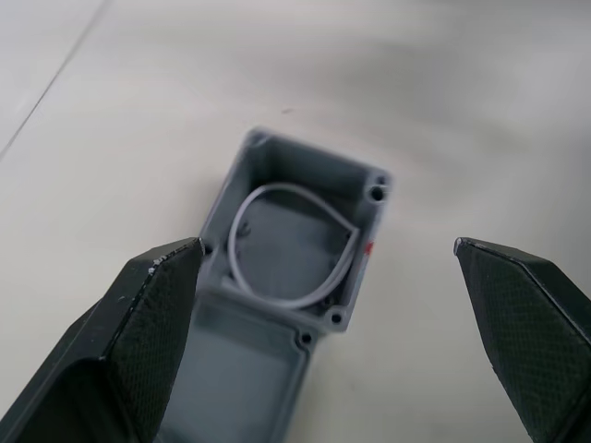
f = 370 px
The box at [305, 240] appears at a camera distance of 197 mm.
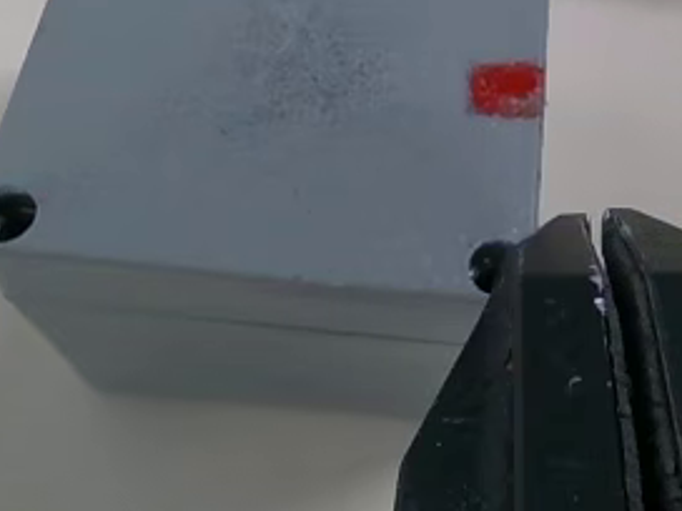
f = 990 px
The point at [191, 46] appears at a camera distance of 136 mm.
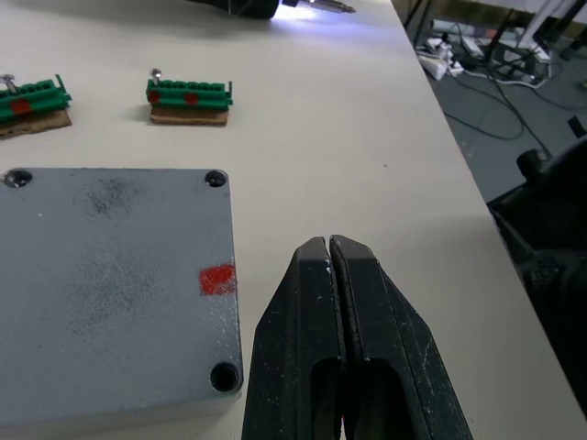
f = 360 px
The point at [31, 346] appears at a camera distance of 88 mm.
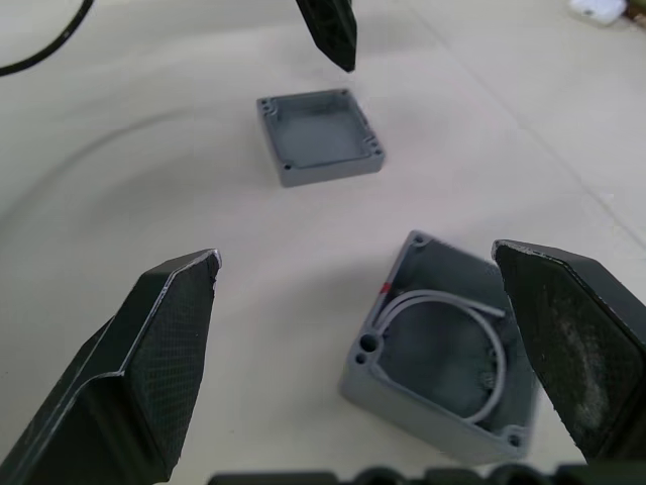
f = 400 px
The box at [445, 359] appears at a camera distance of 189 mm.
